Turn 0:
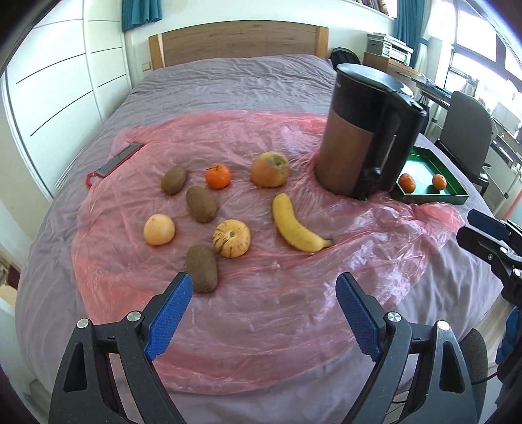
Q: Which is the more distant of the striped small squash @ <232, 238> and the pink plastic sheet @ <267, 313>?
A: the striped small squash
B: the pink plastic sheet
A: A
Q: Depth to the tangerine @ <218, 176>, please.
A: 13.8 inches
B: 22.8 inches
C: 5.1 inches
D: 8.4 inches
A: A
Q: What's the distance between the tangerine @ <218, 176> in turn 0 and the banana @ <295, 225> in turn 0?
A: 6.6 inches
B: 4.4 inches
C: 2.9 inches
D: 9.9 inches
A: A
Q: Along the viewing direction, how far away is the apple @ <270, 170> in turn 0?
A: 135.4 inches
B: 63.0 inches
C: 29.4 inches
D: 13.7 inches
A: D
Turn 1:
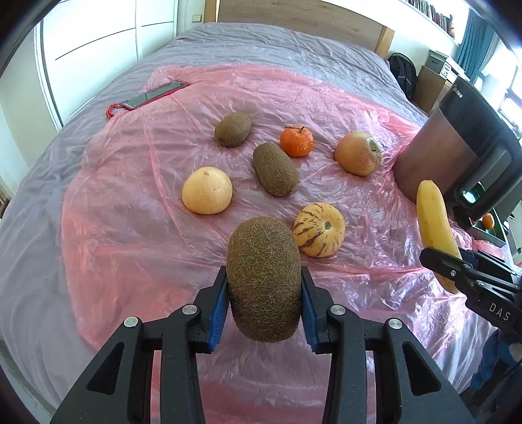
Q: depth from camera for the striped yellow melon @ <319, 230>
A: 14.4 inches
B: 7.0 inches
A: B
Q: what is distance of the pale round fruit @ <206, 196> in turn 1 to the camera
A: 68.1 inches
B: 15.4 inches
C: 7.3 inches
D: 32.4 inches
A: C
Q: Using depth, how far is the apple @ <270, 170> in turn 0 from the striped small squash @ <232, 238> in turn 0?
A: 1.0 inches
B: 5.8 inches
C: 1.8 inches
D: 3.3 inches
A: B
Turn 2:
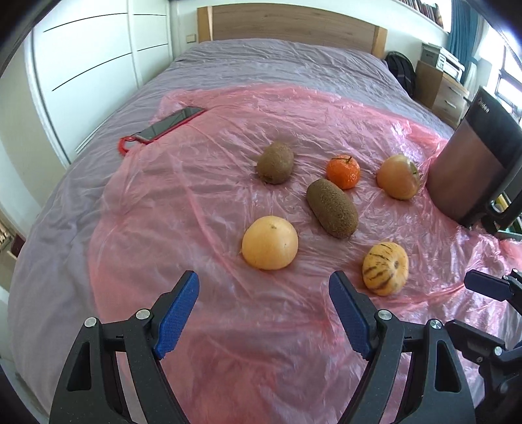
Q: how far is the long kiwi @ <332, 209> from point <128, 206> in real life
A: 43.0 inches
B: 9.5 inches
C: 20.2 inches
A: B
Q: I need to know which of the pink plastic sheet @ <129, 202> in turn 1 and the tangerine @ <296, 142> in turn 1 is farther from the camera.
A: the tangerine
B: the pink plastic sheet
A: A
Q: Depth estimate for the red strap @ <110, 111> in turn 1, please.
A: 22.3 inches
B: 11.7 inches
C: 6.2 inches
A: B
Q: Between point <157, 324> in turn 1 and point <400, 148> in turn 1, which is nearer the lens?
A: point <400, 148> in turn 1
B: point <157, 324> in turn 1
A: B
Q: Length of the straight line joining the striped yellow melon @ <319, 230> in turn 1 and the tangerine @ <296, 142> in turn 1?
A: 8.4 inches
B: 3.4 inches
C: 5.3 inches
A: C
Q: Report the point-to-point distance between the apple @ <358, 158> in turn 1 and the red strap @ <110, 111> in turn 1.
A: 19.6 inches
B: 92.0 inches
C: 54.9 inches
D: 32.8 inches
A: A
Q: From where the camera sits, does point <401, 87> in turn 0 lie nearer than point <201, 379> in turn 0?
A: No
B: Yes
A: A
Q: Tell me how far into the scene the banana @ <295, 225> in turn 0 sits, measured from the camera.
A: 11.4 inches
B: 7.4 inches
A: A
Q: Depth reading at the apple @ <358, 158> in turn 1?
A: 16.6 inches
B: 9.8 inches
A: B
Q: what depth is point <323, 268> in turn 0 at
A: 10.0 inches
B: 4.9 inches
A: A
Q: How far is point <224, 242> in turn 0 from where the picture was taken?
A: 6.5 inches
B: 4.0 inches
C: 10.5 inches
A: C
